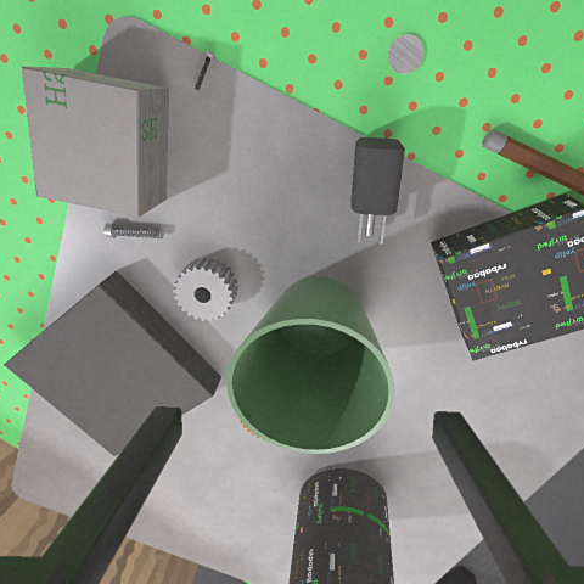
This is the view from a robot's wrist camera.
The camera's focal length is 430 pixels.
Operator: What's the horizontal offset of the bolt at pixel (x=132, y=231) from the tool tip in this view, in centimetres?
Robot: Should be 11.2 cm to the left.
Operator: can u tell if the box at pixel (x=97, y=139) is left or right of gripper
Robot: I'd say left.
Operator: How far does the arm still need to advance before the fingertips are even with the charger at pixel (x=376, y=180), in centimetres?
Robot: Looks like 8.0 cm.
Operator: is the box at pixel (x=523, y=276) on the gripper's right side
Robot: Yes
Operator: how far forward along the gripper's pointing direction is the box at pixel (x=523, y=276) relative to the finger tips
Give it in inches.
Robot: That'd be 3.5 in.
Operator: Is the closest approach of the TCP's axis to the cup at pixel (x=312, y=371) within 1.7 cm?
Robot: No
